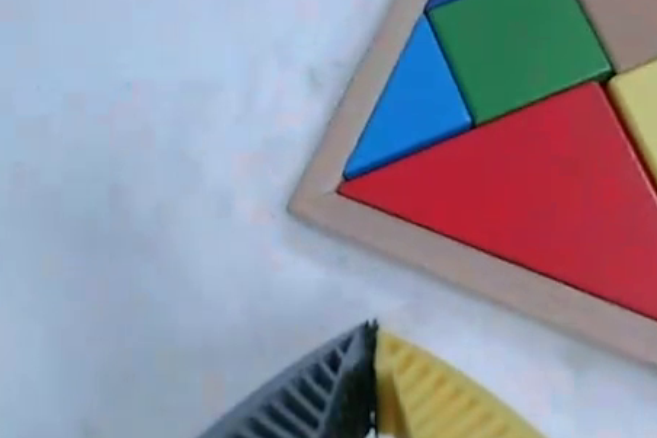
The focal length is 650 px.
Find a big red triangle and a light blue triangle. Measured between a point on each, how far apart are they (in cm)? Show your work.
Big red triangle: pixel (545, 188), depth ≈ 15.5 cm
Light blue triangle: pixel (419, 111), depth ≈ 16.7 cm
Gap across the image ≈ 3.6 cm
Depth gap = 16.7 - 15.5 = 1.2 cm
Straight-line distance = √(gap across the image² + depth gap²) = √(3.6² + 1.2²) = 3.8 cm
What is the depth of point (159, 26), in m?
0.194
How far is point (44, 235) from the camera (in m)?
0.185
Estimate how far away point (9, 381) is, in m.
0.173
